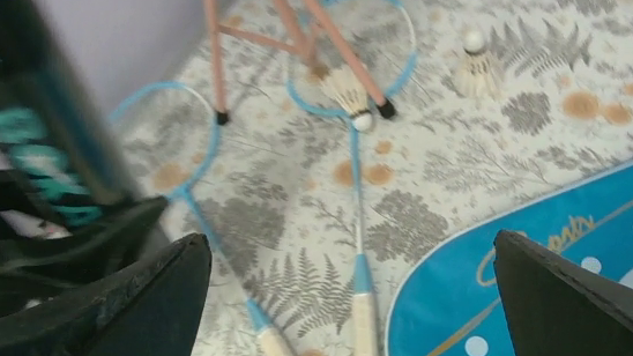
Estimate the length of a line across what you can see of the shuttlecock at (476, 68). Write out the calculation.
True span ≈ 8.7 cm
Endpoints: (476, 30), (476, 97)
Span in the image = 97 − 30 = 67 px
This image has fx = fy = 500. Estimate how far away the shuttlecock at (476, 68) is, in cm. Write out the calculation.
Distance = focal length × true span / span in the image = 500 × 8.7 / 67 = 64.9 cm
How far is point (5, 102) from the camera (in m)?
0.26
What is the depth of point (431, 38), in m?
0.70
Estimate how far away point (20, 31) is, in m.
0.25
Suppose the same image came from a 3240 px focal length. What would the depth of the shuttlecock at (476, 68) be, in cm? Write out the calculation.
Distance = focal length × true span / span in the image = 3240 × 8.7 / 67 = 420.7 cm
